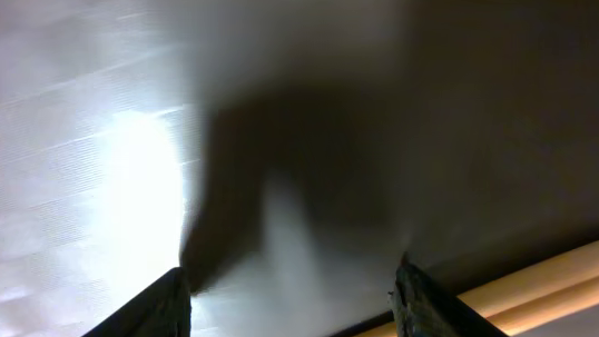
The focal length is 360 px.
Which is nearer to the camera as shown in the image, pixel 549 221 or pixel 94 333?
pixel 94 333

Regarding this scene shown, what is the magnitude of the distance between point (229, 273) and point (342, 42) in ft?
0.211

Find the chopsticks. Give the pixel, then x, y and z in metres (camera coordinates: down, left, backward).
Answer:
(557, 276), at (0.028, -0.067, -0.096)

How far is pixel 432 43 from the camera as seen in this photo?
7.4cm

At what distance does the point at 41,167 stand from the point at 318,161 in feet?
0.219

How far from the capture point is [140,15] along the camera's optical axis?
0.236ft

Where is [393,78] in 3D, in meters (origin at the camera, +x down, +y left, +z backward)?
(-0.019, -0.020, -0.077)

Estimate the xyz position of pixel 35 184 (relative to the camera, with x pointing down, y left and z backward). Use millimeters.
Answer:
(4, 65, -86)

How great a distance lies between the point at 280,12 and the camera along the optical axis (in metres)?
0.072

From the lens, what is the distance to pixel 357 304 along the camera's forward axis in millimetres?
100

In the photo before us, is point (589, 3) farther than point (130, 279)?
No

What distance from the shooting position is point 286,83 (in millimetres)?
77

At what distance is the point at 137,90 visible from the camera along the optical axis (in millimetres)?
78

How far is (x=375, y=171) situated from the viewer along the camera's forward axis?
3.35 inches

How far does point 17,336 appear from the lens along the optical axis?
4.13 inches

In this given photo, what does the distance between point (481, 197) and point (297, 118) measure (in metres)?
0.048

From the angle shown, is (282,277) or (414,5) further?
(282,277)
